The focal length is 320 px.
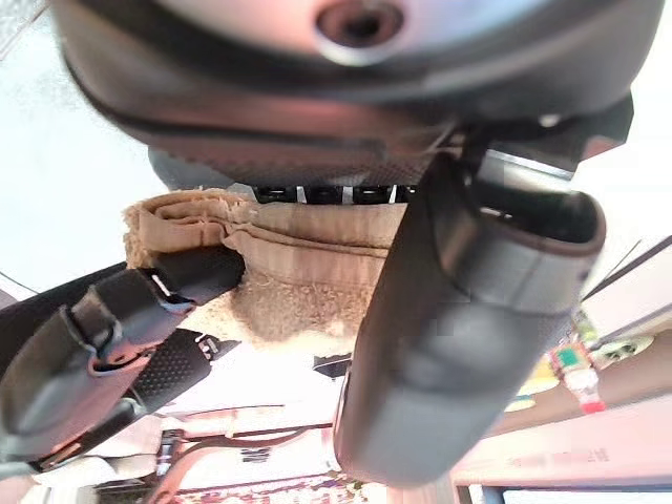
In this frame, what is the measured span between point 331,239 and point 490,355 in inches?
2.25

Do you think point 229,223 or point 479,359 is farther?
point 229,223

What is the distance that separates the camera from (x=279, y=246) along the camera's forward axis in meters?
0.10

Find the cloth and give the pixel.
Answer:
(282, 273)

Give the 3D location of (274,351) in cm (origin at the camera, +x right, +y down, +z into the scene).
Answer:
(-3.0, 3.2, 12.4)

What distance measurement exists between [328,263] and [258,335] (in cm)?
4.5

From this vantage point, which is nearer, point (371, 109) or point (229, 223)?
point (371, 109)

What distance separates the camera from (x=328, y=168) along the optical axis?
7.4 cm

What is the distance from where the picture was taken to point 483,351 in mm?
67

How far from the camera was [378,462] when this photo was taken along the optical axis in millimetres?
97

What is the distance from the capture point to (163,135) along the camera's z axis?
0.06 meters

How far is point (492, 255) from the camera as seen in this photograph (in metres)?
0.06

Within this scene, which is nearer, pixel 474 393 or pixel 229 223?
pixel 474 393

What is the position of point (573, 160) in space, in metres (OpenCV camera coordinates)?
(0.040, -0.020, 0.058)

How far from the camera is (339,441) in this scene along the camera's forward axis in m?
0.11

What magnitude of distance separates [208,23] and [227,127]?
0.02 metres

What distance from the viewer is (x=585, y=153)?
6.1 centimetres
